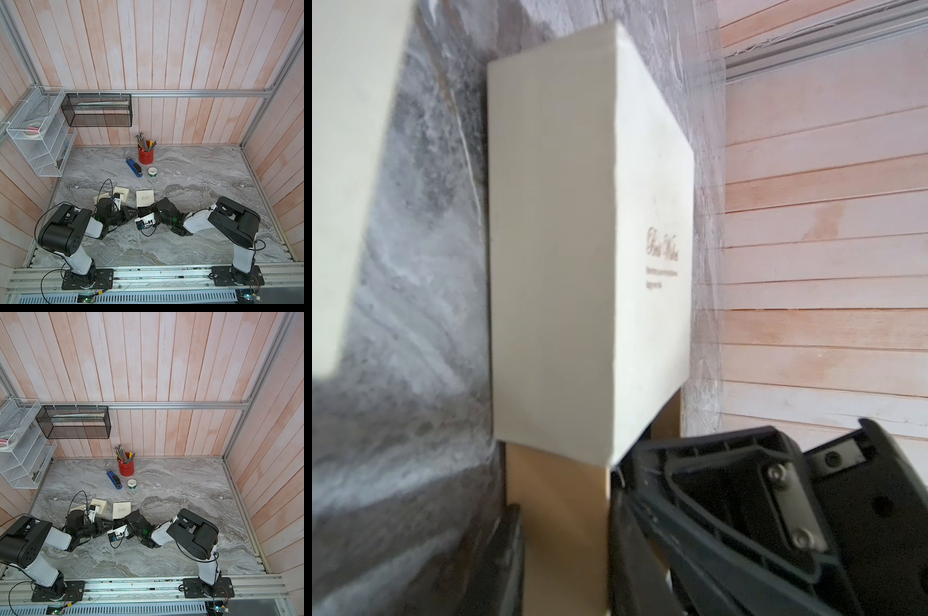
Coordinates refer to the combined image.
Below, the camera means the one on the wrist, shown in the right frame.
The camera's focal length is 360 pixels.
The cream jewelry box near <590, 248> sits 8.1 centimeters from the camera.
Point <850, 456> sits 15.3 centimeters from the camera.
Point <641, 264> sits 9.6 centimeters from the camera.
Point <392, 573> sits 6.5 centimeters from the camera.
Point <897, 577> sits 12.6 centimeters from the camera.
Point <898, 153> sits 68.3 centimeters from the camera.
